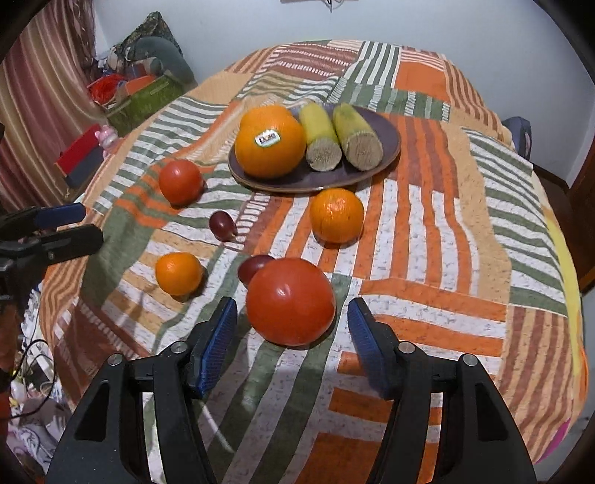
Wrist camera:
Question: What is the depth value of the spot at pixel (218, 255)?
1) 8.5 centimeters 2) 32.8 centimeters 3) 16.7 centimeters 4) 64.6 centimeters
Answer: 3)

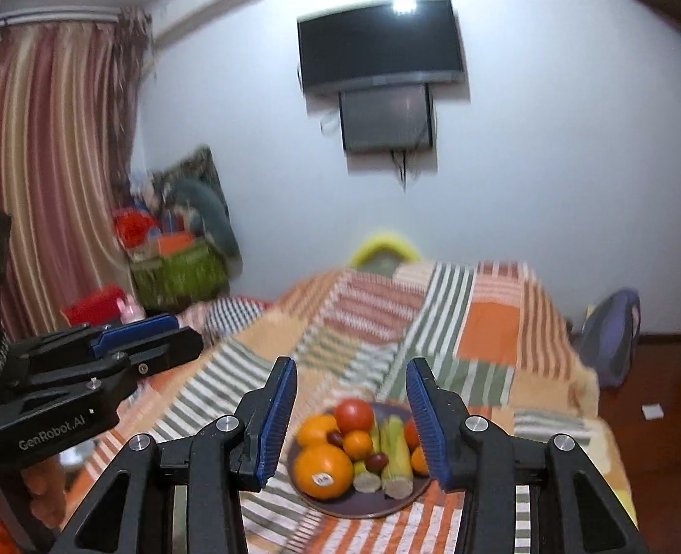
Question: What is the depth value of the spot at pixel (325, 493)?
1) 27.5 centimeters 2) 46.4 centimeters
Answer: 1)

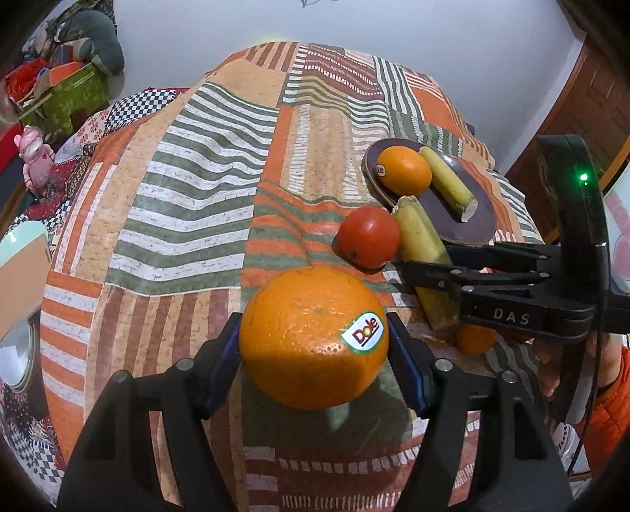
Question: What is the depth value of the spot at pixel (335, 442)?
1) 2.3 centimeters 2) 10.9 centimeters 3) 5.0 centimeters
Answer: 2)

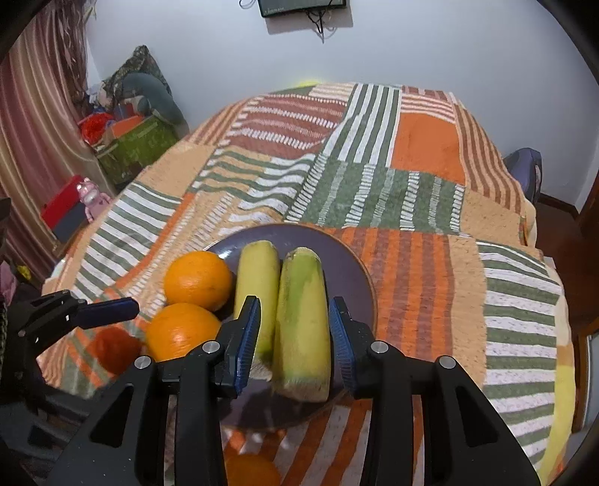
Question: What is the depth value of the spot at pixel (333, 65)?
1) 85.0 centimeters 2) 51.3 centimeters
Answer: 1)

